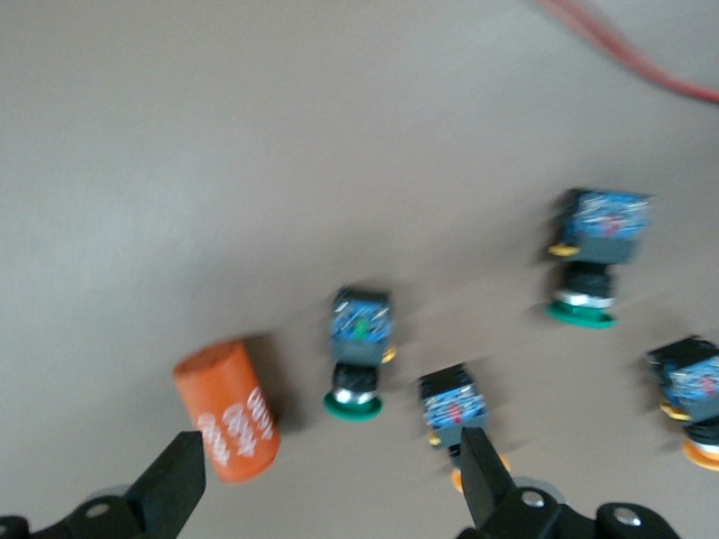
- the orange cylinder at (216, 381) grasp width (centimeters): 4.4
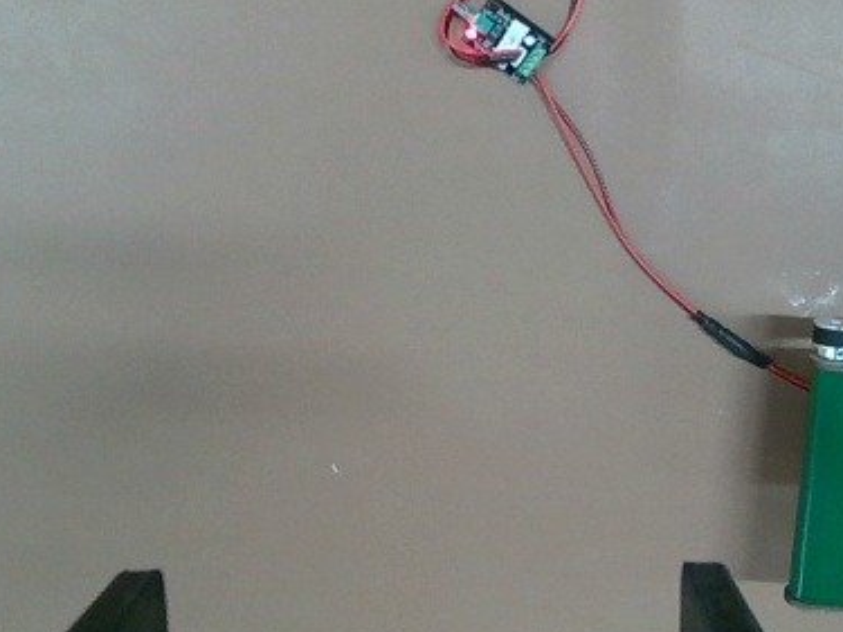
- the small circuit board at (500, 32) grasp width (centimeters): 3.4
